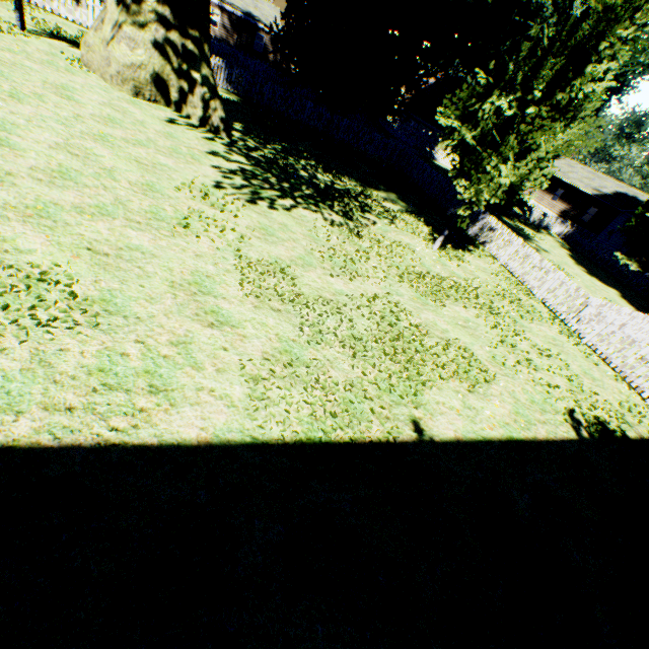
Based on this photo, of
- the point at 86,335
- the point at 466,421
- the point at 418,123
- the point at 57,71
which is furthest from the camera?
the point at 418,123

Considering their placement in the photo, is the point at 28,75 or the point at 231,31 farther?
the point at 231,31

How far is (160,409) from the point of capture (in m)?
3.68

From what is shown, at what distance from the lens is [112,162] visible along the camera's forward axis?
7.29 metres

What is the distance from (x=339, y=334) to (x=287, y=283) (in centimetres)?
152

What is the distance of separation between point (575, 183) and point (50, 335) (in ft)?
158

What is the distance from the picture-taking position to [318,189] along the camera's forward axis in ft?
41.3

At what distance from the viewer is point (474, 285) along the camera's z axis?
11.3 meters

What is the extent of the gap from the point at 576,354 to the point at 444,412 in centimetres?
764

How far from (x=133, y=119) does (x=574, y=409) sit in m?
14.2

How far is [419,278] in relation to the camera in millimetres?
9555

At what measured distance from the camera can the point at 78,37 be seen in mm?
13992

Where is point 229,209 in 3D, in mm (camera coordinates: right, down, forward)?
(-2336, -2836, 7996)

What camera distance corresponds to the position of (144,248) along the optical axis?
5586 mm

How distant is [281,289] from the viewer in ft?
21.0

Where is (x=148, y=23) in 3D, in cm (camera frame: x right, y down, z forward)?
(-550, -940, 1014)

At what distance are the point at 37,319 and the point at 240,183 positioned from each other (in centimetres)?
716

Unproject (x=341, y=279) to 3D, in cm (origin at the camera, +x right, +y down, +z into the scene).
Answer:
(40, -107, 768)

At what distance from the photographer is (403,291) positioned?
8578 millimetres

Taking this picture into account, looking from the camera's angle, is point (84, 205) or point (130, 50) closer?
point (84, 205)

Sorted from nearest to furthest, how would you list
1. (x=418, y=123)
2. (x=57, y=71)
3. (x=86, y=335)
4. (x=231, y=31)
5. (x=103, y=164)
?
(x=86, y=335), (x=103, y=164), (x=57, y=71), (x=231, y=31), (x=418, y=123)

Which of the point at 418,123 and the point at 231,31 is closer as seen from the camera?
the point at 231,31

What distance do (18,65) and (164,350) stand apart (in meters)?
11.2
